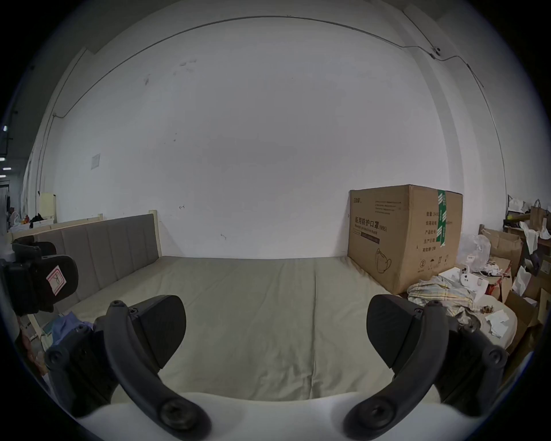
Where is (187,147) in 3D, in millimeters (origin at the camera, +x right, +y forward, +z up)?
(-666, 1047, 556)

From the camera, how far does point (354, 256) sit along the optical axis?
1.030 m

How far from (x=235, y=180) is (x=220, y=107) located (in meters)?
0.614

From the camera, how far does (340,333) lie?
407 millimetres

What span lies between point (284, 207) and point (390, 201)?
2.215ft

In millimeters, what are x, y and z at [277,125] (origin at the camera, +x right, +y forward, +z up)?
(18, 1045, 684)

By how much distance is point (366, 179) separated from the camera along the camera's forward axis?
3.586 feet

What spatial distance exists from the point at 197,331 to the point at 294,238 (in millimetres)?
860

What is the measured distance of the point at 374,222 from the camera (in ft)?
2.634

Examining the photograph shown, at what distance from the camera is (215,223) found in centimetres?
112.0

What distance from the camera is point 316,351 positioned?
346 mm

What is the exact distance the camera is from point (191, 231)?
3.683 feet

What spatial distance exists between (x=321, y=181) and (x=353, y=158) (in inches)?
12.58

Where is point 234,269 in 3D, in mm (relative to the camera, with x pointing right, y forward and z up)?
(-254, 955, -297)

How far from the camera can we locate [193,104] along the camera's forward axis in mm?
999

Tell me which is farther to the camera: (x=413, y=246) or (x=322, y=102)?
(x=322, y=102)

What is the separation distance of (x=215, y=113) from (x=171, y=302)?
134.4 cm

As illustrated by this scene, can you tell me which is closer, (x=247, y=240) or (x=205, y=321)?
(x=205, y=321)

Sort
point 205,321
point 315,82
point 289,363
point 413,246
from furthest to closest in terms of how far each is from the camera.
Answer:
point 315,82 → point 413,246 → point 205,321 → point 289,363

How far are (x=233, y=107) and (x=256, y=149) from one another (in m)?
0.410

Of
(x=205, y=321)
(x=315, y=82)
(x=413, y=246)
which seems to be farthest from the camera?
(x=315, y=82)

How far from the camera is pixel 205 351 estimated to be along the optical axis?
13.09 inches
